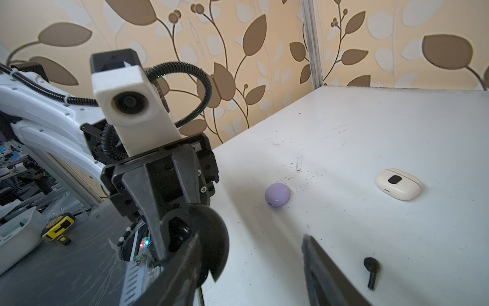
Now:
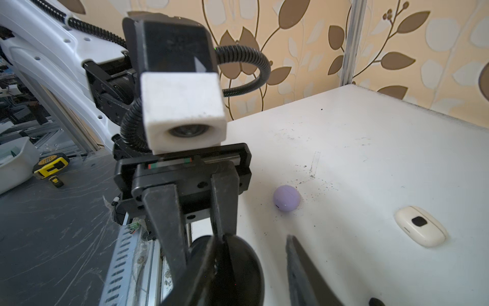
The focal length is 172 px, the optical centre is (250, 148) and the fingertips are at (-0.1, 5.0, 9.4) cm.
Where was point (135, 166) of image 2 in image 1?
[114, 166]
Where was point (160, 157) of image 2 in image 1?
[134, 157]
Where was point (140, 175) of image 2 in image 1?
[117, 168]
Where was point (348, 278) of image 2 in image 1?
[343, 248]
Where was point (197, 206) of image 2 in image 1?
[177, 194]
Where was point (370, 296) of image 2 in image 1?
[364, 256]
